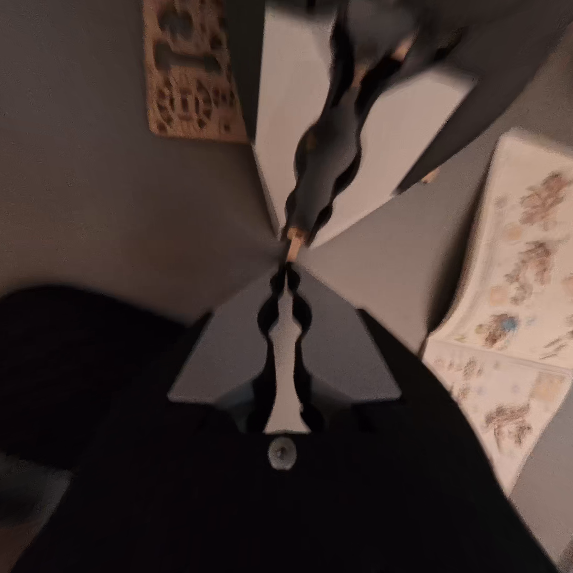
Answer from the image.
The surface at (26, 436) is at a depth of 15.3 cm.
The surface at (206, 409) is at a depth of 6.3 cm.
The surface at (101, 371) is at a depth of 14.9 cm.
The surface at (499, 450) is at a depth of 21.9 cm.
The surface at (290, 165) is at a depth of 10.6 cm.
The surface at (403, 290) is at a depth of 17.8 cm.
